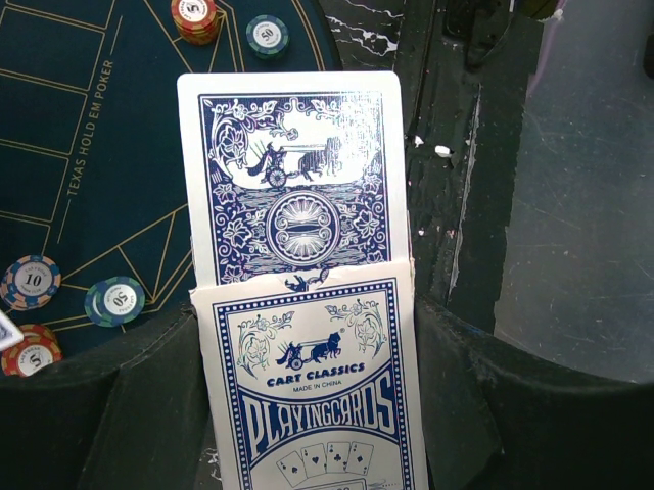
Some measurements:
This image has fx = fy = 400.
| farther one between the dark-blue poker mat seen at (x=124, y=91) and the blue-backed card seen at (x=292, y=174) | dark-blue poker mat |
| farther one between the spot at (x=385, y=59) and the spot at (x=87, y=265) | spot at (x=385, y=59) |
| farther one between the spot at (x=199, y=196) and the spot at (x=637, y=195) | spot at (x=637, y=195) |
